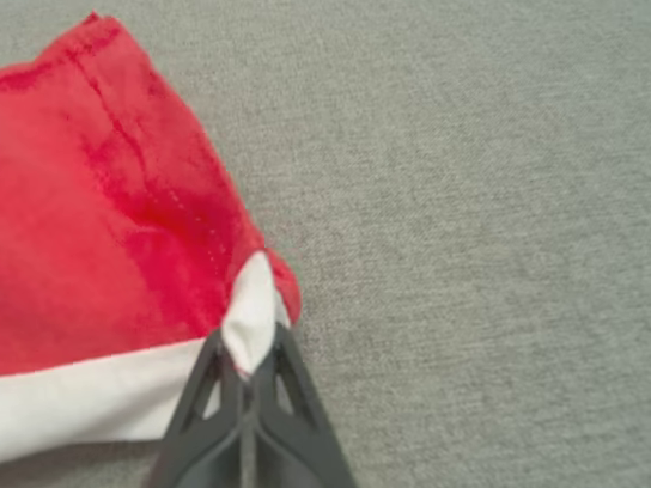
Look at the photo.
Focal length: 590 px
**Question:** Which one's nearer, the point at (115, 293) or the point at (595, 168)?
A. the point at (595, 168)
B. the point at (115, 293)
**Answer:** B

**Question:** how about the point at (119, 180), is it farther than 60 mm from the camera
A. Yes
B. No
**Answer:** A

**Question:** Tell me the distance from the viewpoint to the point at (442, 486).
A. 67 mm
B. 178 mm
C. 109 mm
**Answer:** C

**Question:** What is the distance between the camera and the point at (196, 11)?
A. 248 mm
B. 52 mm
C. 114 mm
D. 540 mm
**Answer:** A

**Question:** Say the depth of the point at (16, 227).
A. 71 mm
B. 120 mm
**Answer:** B

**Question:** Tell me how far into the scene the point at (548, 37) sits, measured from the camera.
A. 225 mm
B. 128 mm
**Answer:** A

